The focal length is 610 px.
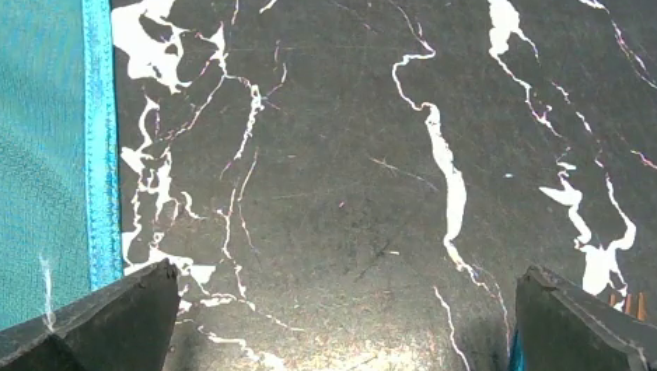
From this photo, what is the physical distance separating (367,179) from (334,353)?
55mm

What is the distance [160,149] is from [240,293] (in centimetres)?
5.3

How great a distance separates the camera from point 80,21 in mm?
212

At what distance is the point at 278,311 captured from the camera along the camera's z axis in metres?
0.174

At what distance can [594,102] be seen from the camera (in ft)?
0.680

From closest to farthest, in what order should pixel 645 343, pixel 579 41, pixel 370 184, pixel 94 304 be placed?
pixel 645 343 < pixel 94 304 < pixel 370 184 < pixel 579 41

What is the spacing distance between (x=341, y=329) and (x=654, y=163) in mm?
121

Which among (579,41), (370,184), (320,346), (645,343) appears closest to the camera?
(645,343)

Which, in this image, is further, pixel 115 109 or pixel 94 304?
pixel 115 109

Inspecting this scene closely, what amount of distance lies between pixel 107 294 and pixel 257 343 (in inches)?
2.27

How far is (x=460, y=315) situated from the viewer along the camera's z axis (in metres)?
0.175

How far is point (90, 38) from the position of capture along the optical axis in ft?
0.686

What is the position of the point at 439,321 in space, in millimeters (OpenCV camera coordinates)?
(32, 40, 174)

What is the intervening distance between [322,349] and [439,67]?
0.341 feet

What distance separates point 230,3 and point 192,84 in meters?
0.035

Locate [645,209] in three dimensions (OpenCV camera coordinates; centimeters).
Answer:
(10.4, 0.8, 19.1)

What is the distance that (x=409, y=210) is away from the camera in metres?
0.188

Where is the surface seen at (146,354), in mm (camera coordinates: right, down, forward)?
(-39, 36, 131)

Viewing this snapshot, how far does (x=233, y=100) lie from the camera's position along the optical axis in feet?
0.662

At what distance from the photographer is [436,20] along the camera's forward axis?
0.219m

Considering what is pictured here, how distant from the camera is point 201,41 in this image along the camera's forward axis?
0.692 feet

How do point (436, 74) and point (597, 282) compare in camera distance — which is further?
point (436, 74)

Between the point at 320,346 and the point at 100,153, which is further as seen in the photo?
the point at 100,153
